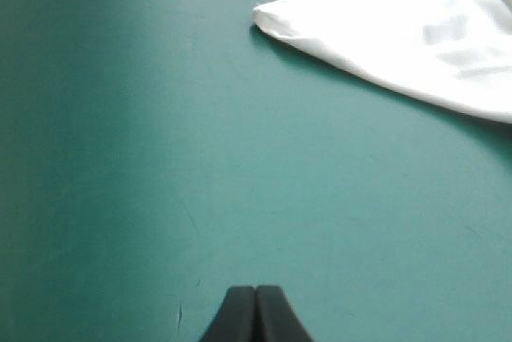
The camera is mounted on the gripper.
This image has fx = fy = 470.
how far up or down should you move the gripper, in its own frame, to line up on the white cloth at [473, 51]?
0.050m up
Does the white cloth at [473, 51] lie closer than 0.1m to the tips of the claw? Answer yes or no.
no
